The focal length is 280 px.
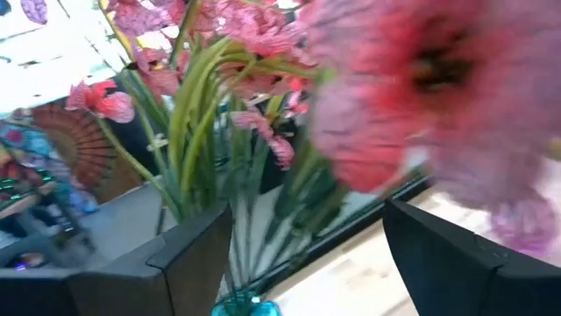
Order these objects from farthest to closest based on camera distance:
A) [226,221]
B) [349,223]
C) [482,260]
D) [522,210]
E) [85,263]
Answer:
1. [85,263]
2. [349,223]
3. [522,210]
4. [226,221]
5. [482,260]

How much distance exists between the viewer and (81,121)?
4435 mm

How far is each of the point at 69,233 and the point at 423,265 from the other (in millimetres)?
3757

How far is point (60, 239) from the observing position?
2.804 meters

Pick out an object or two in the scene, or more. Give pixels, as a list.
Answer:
- pink flowers (262,53)

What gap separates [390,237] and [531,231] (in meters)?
0.311

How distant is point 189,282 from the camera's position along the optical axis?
0.069 metres

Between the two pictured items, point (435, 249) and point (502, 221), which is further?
point (502, 221)

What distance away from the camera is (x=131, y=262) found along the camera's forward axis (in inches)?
2.38

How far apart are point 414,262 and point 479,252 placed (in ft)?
0.075

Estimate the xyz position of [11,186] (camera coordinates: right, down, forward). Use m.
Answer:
(-2.576, 0.245, 2.669)

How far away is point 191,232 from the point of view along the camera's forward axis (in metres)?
0.076

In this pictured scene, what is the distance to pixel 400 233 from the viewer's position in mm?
92

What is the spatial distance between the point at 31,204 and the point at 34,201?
2.29 inches

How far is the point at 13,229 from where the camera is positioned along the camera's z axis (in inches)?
96.23

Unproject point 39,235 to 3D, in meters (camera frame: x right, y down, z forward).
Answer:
(-2.144, 0.658, 2.466)

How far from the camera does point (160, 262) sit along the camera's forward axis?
60mm
